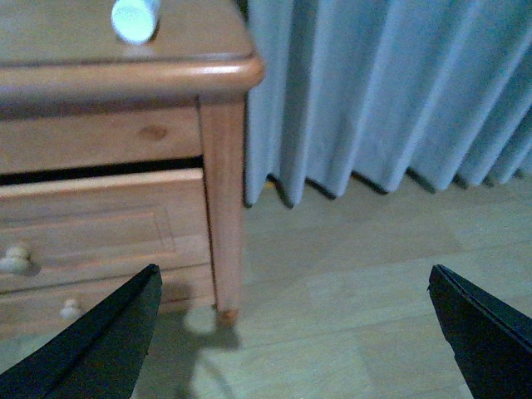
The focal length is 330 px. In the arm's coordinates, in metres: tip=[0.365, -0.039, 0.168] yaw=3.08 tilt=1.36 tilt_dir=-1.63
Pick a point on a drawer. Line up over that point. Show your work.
Drawer: at (134, 136)
Spot straight below the gripper: below the picture
Gap right in the picture ≈ -0.119 m
Gap up in the picture ≈ 0.181 m
Picture right, in the arm's axes = (cos(yaw), sin(yaw)) = (cos(3.08), sin(3.08)) = (-0.998, 0.062)
Picture up, in the arm's axes = (-sin(yaw), cos(yaw)) = (-0.062, -0.998)
Move = gap right · picture right + gap up · picture up = -0.119 · (-0.998, 0.062) + 0.181 · (-0.062, -0.998) = (0.108, -0.188) m
New position = tip + move = (0.365, -0.039) + (0.108, -0.188) = (0.473, -0.227) m
Length of the move = √(0.108² + (-0.188)²) = 0.217 m
Lined up already (within 0.02 m)? 0.217 ≥ 0.02, so no
